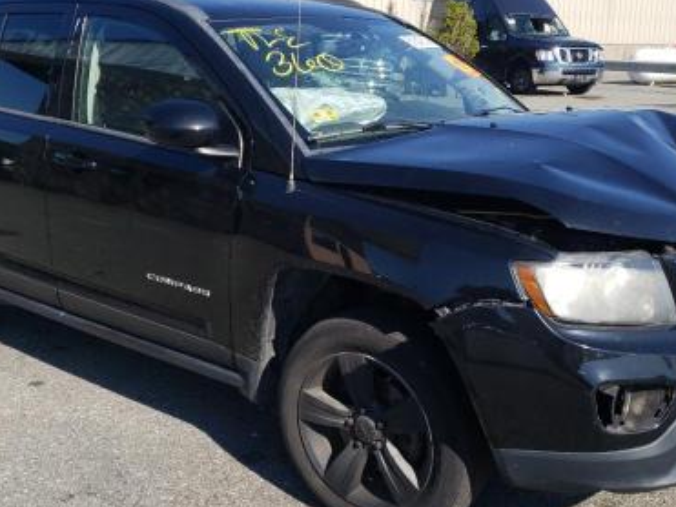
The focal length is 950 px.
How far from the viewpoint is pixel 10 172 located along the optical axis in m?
4.47

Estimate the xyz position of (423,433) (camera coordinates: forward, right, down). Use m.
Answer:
(3.09, 0.28, 0.59)

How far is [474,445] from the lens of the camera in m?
3.03

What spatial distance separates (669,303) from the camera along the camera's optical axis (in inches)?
113

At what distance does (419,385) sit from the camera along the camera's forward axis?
9.93 ft

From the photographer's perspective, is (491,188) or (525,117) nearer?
(491,188)

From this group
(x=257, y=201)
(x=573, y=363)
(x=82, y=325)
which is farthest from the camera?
(x=82, y=325)

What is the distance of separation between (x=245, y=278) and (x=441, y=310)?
88 cm

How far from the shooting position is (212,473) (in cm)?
377

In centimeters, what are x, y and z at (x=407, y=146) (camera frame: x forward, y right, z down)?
(336, 25, -38)

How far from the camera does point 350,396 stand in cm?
327

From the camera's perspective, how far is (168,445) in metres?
4.02

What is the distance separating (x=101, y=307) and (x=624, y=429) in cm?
233

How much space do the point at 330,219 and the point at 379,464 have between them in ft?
2.78

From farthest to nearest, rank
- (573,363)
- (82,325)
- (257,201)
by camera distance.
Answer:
(82,325) > (257,201) > (573,363)

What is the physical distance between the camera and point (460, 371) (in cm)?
291

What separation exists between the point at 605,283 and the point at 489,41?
21717mm

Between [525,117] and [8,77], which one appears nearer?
[525,117]

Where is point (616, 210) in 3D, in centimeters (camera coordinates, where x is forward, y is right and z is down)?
(282, 83, -13)

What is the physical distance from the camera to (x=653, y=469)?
2.79 meters

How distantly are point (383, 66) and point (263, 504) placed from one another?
191 cm

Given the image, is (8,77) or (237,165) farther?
(8,77)

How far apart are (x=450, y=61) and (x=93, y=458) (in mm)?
2482
